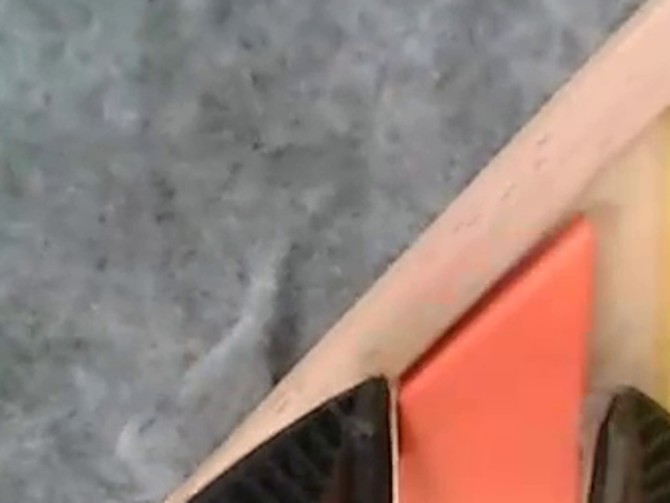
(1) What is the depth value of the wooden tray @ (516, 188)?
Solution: About 4.7 in from the camera.
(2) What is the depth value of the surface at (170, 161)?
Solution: Looks like 5.1 in.
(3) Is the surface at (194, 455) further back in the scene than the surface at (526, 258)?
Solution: yes
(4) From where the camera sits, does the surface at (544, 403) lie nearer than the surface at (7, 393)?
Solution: yes
